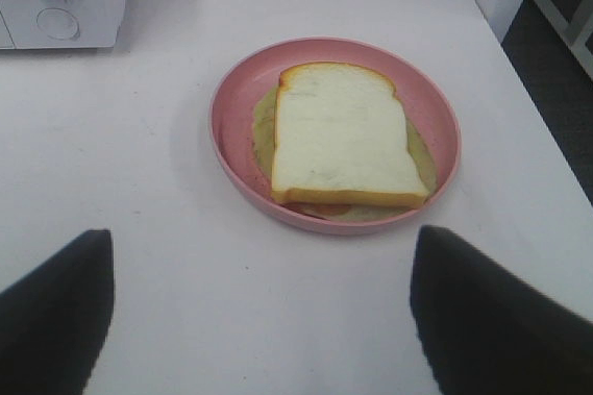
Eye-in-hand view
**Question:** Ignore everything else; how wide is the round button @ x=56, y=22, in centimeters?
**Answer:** 3.6

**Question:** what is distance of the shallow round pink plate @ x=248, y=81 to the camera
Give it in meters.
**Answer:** 0.485

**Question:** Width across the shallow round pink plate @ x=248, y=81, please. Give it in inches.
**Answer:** 8.1

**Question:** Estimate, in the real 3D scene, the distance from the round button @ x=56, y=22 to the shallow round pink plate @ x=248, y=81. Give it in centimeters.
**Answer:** 18.2

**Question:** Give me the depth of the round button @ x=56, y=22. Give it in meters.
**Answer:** 0.477

